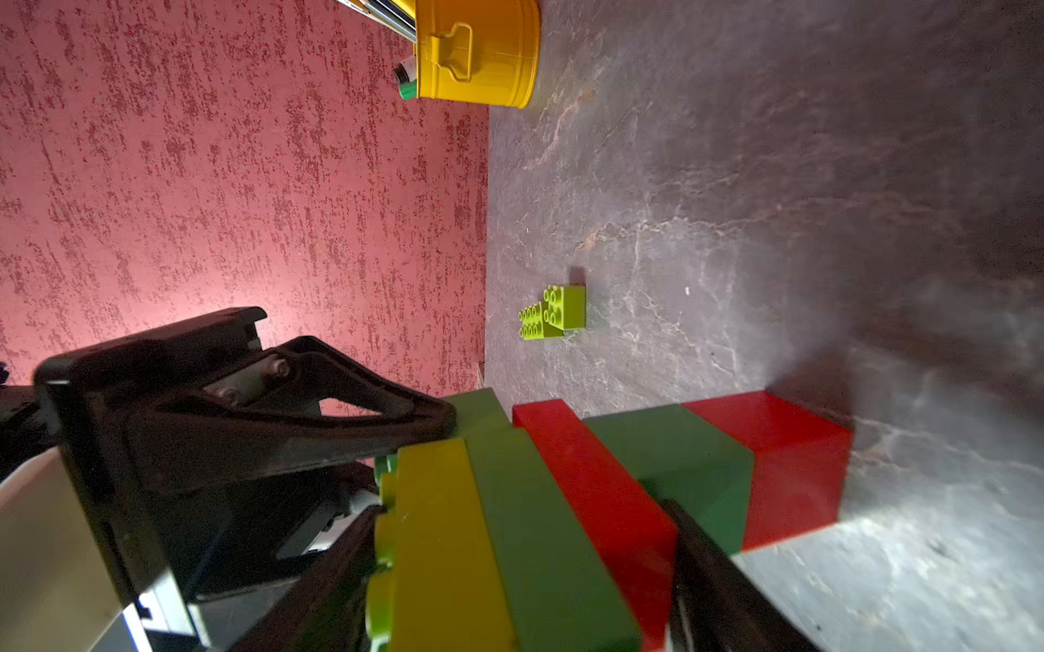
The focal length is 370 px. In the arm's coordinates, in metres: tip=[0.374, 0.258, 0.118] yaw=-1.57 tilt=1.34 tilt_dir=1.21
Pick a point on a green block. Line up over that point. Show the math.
Green block: pixel (565, 508)
Going straight down, the gripper lands at: (816, 478)
Gap right in the picture ≈ 0.017 m (measured in the arm's xy plane; from this camera angle, the point appears left of the landing spot)
Gap up in the picture ≈ 0.014 m (measured in the arm's xy plane; from this camera angle, the point appears below the landing spot)
Picture right, in the arm's axes = (cos(yaw), sin(yaw)) = (cos(-1.57), sin(-1.57)) = (0.001, -1.000)
Picture up, in the arm's axes = (-sin(yaw), cos(yaw)) = (1.000, 0.001)
Move = gap right × picture right + gap up × picture up = 0.017 × (0.001, -1.000) + 0.014 × (1.000, 0.001) = (0.014, -0.017) m
New position = tip + move = (0.374, 0.258) + (0.014, -0.017) = (0.388, 0.241) m
Length of the move = √(0.014² + (-0.017)²) = 0.022 m
Already lined up (within 0.02 m)? 0.022 ≥ 0.02, so no
